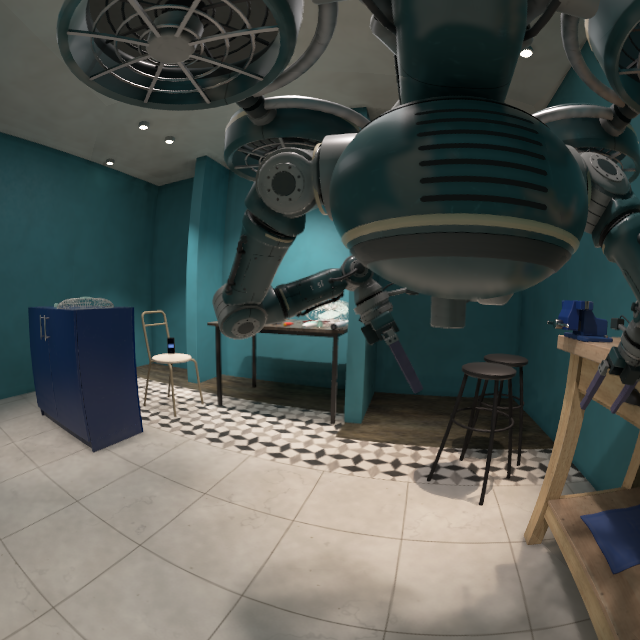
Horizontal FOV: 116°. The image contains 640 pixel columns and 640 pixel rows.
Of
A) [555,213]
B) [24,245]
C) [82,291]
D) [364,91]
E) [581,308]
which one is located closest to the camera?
[555,213]

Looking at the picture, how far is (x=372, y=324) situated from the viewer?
541 mm

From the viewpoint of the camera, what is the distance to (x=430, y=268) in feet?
0.819

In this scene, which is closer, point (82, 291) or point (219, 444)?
point (219, 444)

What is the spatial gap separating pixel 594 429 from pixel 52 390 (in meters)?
3.503

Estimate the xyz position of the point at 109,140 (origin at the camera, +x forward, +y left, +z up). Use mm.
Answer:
(2386, 2170, 1850)

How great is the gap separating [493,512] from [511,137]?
160.0 cm

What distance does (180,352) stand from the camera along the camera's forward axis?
396.1cm

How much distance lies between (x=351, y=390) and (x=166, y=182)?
3.774 meters

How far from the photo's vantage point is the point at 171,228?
389.9 centimetres

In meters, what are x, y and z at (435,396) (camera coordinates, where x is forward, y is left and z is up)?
(3.066, -1.196, -0.792)

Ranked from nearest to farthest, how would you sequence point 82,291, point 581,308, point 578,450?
point 581,308 → point 578,450 → point 82,291

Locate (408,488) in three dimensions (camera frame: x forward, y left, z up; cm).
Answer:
(146.3, -46.7, -88.9)

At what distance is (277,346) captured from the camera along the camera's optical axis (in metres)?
3.548

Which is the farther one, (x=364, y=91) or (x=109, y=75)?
(x=364, y=91)

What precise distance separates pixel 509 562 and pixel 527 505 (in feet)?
1.472

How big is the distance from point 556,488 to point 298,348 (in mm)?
2885

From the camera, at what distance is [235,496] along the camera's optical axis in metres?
1.362

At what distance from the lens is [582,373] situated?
0.800 meters

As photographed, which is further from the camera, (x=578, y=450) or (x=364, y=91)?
(x=364, y=91)

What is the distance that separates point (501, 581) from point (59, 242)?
4.306 metres

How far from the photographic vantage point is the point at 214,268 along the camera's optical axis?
3527 millimetres

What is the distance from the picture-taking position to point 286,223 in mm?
377
